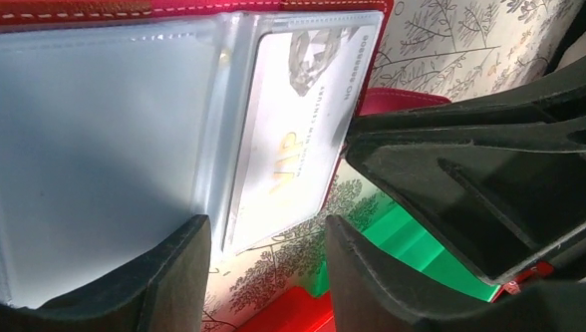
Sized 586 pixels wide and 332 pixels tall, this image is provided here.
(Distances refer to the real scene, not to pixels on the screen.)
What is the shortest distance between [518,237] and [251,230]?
0.332 feet

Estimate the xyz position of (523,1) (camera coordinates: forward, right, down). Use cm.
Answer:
(27.0, 14.3, -10.2)

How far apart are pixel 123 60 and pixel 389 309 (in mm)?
72

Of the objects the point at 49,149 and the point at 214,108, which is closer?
the point at 49,149

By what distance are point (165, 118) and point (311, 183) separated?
3.36 inches

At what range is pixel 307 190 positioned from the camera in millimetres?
180

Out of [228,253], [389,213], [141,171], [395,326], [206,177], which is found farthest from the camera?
[389,213]

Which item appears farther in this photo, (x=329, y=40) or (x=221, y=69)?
(x=329, y=40)

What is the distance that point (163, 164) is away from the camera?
0.114m

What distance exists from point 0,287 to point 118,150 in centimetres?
4.1

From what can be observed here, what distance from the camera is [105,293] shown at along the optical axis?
0.077 m

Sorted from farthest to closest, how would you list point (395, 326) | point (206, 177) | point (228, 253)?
point (228, 253), point (206, 177), point (395, 326)

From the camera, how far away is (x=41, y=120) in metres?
0.082

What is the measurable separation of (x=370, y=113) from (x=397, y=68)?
1.02 inches

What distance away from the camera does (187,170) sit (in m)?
0.124

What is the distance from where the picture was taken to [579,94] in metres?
0.170

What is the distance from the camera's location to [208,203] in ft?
0.457

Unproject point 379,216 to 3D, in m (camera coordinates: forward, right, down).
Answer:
(0.293, 0.058, 0.034)

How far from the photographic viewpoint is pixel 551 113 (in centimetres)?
17.3

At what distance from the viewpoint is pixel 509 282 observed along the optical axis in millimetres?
176

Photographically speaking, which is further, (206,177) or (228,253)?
(228,253)

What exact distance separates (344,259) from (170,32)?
0.067 meters

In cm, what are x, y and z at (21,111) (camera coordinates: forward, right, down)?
(7.9, -5.2, -1.0)
